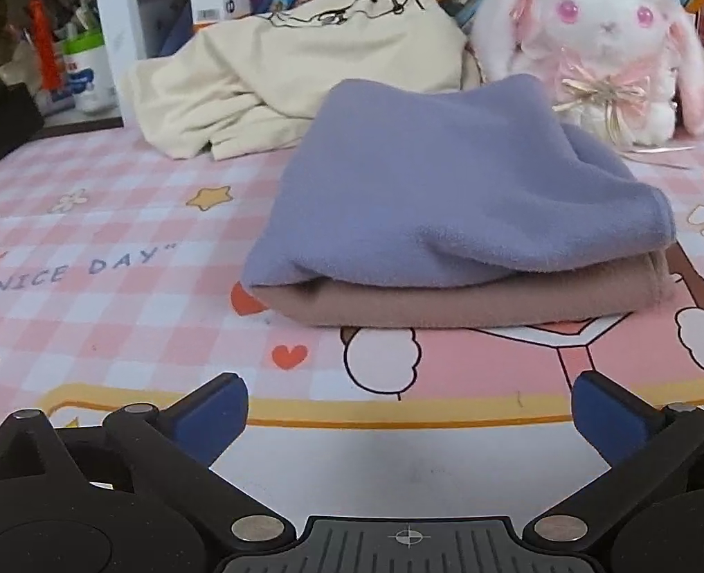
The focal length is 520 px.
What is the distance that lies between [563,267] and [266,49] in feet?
1.19

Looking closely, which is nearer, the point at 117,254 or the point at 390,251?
the point at 390,251

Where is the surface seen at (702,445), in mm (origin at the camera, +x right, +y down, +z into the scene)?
(60, 29, 73)

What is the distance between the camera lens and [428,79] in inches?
16.23

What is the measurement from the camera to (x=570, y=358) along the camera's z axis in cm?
21.8

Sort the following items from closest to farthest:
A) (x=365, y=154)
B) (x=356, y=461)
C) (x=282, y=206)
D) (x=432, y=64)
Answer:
(x=356, y=461) → (x=282, y=206) → (x=365, y=154) → (x=432, y=64)

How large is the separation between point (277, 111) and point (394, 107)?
0.505 ft

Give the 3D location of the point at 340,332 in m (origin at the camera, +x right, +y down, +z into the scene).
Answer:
(-0.005, 0.022, 0.247)

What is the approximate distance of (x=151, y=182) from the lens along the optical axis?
40.1 centimetres

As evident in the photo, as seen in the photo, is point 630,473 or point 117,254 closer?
point 630,473

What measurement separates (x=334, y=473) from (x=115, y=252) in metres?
0.22

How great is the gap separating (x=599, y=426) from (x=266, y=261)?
0.15 meters

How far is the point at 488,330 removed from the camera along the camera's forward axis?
238mm

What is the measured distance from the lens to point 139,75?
45.8 centimetres

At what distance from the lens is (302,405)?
21.6cm

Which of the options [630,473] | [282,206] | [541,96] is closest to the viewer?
[630,473]

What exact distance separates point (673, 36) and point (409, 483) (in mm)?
395

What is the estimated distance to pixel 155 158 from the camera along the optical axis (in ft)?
1.46

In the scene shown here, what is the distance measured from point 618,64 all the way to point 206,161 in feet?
1.15

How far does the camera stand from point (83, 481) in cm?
6.9

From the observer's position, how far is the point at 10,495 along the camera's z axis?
6.2 centimetres

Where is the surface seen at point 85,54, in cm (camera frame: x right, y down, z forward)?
(-34.2, -27.9, 53.9)

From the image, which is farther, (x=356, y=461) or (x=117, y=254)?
(x=117, y=254)
